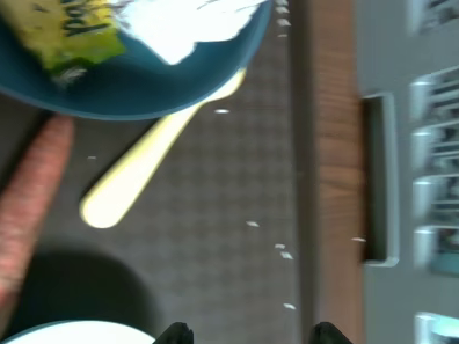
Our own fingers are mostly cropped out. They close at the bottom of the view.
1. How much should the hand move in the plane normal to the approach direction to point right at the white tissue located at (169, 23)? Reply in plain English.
The in-plane displacement from the gripper axis to the white tissue located at (169, 23) amounts to 1.7 inches to the left and 2.9 inches up.
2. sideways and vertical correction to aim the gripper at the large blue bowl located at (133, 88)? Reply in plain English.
You point straight at the large blue bowl after moving 2.4 inches to the left and 1.6 inches up.
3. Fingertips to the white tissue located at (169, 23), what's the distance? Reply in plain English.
The separation between the fingertips and the white tissue located at (169, 23) measures 7.0 inches.
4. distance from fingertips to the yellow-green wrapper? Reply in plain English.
The yellow-green wrapper is located 7.3 inches from the end effector's fingertips.
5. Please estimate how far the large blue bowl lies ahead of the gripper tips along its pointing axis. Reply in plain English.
Along the tool axis, the large blue bowl sits beyond the tool tip by 5.5 inches.
